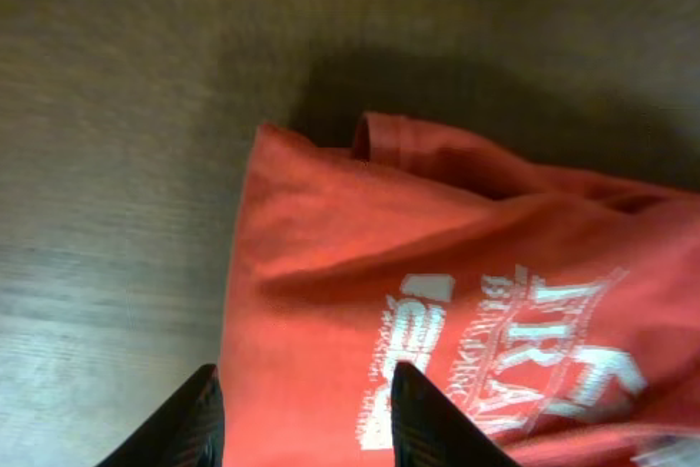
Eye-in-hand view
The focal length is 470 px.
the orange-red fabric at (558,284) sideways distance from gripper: 7.5 centimetres right
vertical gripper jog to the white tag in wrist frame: 6.4 centimetres down
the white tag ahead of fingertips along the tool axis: 3.2 centimetres
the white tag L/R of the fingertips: right
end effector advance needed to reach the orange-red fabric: 4.6 centimetres
